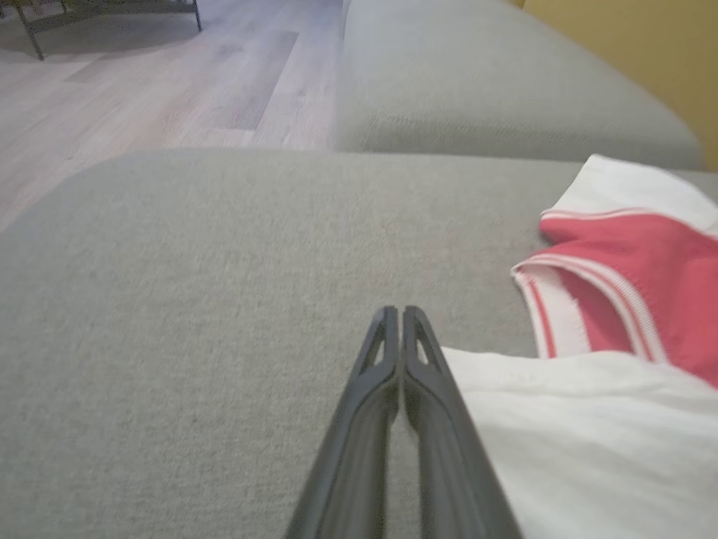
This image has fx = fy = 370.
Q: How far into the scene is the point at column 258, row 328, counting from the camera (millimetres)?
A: Approximately 179 millimetres.
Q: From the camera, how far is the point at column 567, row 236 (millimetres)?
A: Approximately 207 millimetres.
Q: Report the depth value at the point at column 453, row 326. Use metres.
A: Approximately 0.177 metres.
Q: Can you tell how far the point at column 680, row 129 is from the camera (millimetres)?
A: Approximately 498 millimetres.
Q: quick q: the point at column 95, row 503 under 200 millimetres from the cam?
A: Yes.
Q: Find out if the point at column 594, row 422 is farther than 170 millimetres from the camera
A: No.
